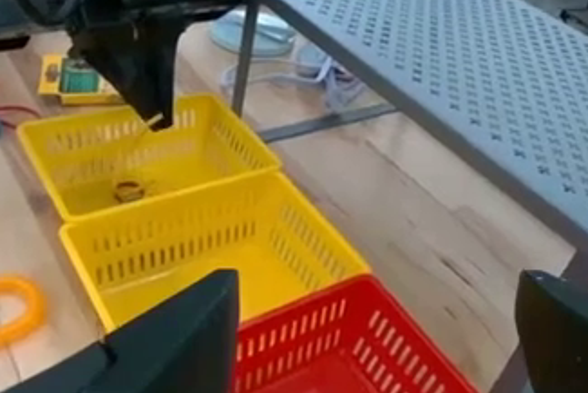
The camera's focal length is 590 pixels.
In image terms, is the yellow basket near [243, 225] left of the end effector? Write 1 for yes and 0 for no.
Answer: 1
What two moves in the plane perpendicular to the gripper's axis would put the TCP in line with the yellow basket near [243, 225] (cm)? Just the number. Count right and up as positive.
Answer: [-7, -11]
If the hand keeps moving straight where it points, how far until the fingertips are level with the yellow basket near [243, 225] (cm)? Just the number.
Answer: 29
